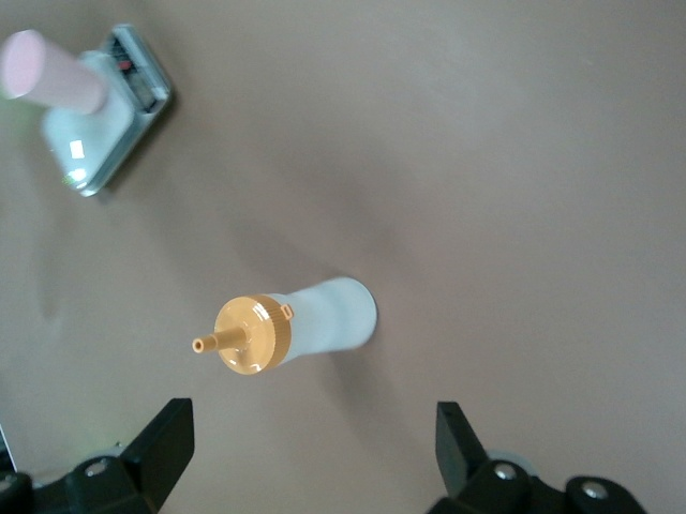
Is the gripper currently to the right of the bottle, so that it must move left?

yep

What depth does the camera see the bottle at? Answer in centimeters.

29 centimetres

